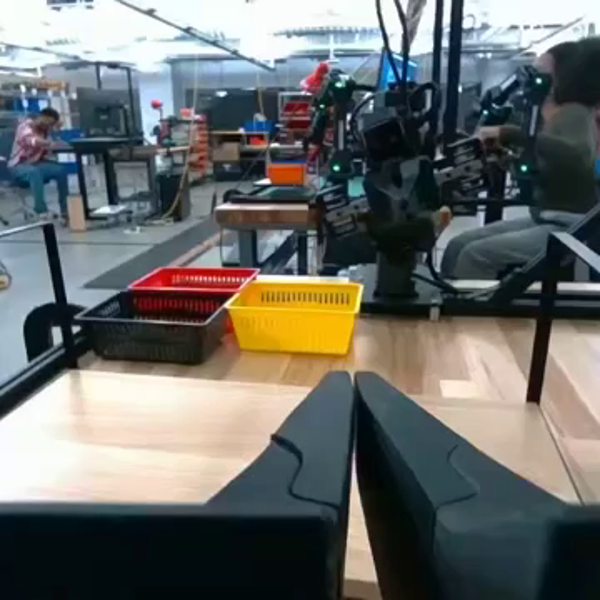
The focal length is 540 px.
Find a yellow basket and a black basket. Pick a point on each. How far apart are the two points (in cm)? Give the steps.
Yellow basket: at (294, 317), depth ≈ 61.3 cm
Black basket: at (164, 330), depth ≈ 59.5 cm
Gap in the image plane ≈ 14.3 cm
Depth gap = 61.3 - 59.5 = 1.8 cm
Straight-line distance = √(gap in the image plane² + depth gap²) = √(14.3² + 1.8²) = 14.4 cm
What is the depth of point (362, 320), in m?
0.723
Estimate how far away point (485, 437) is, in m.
0.377
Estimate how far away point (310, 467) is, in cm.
6.6
